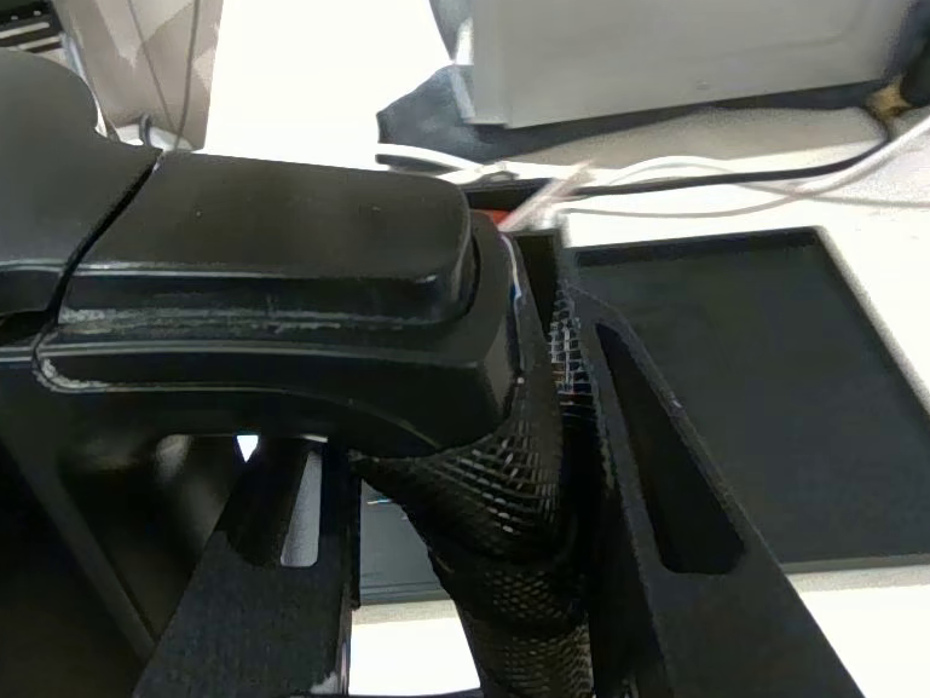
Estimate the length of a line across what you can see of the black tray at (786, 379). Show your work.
Physical size ≈ 24.2 cm
Edge pixels: (682, 239), (922, 561)
Size in the image = √((922 − 682)² + (561 − 239)²) = 402 px
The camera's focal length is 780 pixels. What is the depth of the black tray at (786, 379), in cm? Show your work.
Depth = focal length × physical size ÷ size in the image = 780 × 24.2 ÷ 402 = 47.0 cm
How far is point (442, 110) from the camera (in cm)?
63.4
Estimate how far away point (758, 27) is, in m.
0.584
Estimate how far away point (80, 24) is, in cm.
142.6
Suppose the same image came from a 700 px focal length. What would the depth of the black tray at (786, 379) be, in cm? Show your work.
Depth = focal length × physical size ÷ size in the image = 700 × 24.2 ÷ 402 = 42.1 cm
